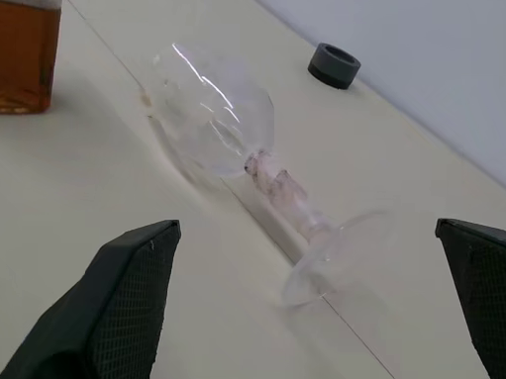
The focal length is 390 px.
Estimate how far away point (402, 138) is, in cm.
49.3
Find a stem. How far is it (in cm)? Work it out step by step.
Location: (287, 196)
Endpoints: (273, 207), (299, 185)
Size in the image = sqrt((299 - 273)^2 + (207 - 185)^2) = 34 px
True size: about 2.1 cm
Distance from the camera = focal length * true size / size in the image = 390 * 2.1 / 34 = 24.1 cm
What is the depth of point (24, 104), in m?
0.23
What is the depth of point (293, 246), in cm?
24.4
